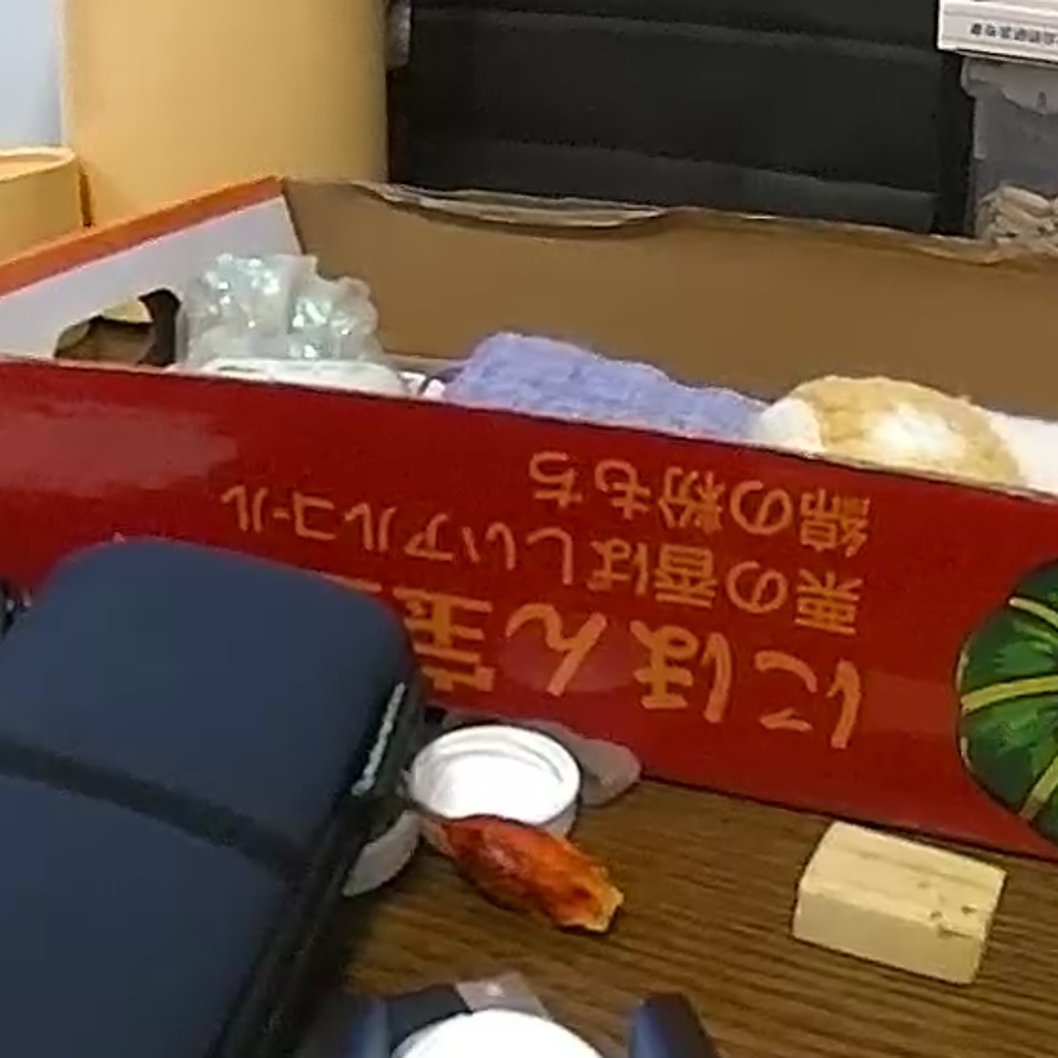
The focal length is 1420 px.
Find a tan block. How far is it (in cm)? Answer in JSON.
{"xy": [895, 903], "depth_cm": 21.9}
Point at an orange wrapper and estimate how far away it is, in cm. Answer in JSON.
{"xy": [534, 869], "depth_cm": 22.8}
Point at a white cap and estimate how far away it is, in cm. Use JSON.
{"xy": [496, 779], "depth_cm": 25.2}
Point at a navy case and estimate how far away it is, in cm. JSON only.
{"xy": [107, 846], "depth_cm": 19.0}
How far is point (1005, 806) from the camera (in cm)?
24.3
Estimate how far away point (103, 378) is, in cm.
26.8
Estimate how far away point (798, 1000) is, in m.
0.22
